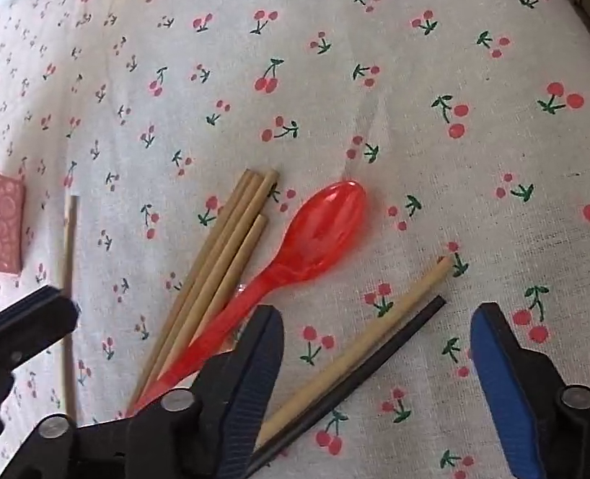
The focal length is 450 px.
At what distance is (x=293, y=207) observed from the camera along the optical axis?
0.586 feet

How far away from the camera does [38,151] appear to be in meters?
0.282

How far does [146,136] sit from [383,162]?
13.3 centimetres

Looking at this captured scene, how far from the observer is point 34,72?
0.304 metres

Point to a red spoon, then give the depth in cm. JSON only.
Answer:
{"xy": [304, 243], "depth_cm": 16.9}

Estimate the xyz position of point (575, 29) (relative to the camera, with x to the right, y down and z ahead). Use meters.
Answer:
(0.107, -0.082, 0.133)

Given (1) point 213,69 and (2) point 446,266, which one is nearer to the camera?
(2) point 446,266

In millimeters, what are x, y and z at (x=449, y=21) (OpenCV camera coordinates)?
(60, -88, 155)

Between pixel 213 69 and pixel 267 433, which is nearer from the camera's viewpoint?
pixel 267 433

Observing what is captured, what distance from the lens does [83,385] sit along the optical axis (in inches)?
9.02

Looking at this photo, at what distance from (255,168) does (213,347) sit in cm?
7.8

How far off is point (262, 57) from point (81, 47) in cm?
17.0

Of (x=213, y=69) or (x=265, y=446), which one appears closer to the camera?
(x=265, y=446)

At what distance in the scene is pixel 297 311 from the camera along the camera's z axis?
17.2cm

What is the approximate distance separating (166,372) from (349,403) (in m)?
0.084

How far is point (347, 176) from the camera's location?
16.9 centimetres

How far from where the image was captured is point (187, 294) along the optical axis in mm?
197

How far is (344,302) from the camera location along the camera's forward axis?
6.41 inches
